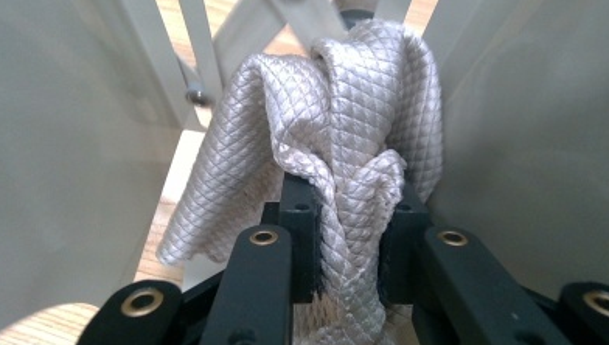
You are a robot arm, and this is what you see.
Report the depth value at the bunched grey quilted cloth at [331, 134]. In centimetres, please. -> 8.4
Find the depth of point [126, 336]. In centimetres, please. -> 5.1
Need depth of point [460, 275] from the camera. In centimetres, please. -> 6.0
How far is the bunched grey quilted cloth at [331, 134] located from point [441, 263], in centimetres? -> 3.9
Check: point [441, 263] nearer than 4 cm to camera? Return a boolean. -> False
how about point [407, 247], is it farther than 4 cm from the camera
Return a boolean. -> True
